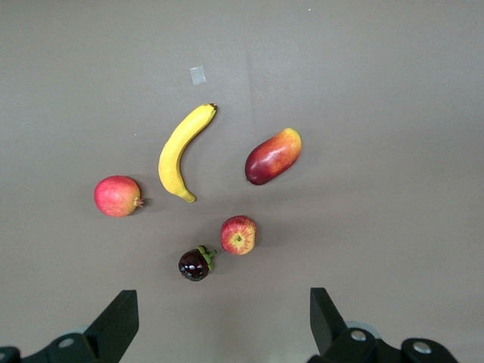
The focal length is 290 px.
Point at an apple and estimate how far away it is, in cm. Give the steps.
Location: (239, 228)
Endpoints: (238, 215), (238, 254)
Size in pixels = 254 - 215 = 39 px
Real size ~ 7.0 cm
Depth = focal length * real size / size in pixels = 290 * 7.0 / 39 = 52.1 cm
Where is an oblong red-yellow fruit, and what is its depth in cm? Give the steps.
Location: (280, 151)
Endpoints: (245, 175), (300, 139)
Size in pixels = sqrt((300 - 245)**2 + (175 - 139)**2) = 66 px
Real size ~ 11.6 cm
Depth = focal length * real size / size in pixels = 290 * 11.6 / 66 = 51.0 cm
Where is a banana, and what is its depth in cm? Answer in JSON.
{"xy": [202, 115], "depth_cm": 51.7}
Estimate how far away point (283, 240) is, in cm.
59.5
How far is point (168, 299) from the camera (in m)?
0.63
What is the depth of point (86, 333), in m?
0.12
